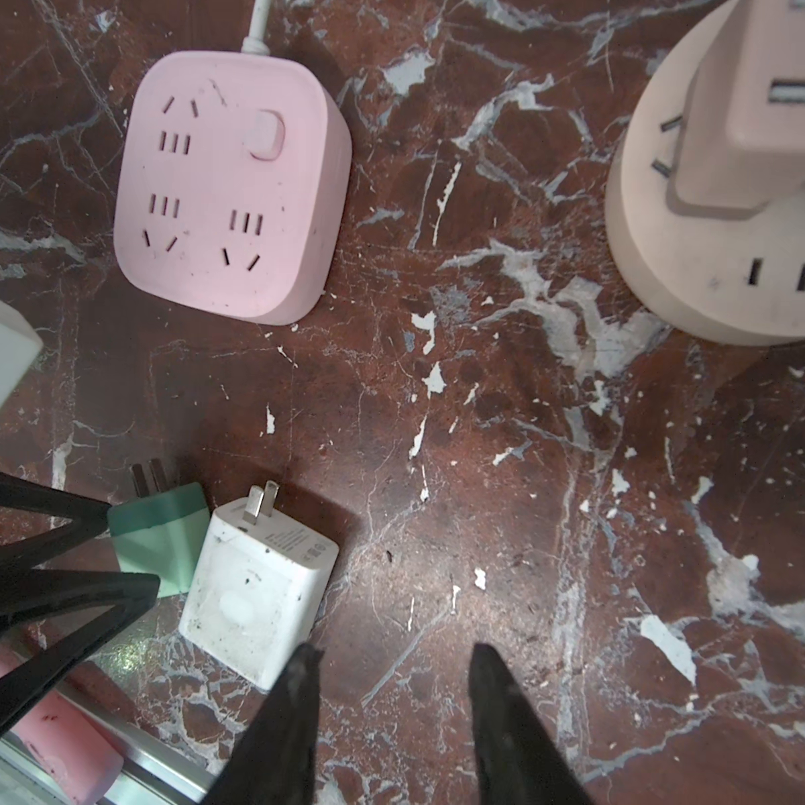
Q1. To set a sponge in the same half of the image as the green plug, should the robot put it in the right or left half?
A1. Left

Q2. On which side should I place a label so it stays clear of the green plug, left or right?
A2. Right

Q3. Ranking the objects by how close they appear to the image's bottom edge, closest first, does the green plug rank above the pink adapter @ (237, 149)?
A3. Yes

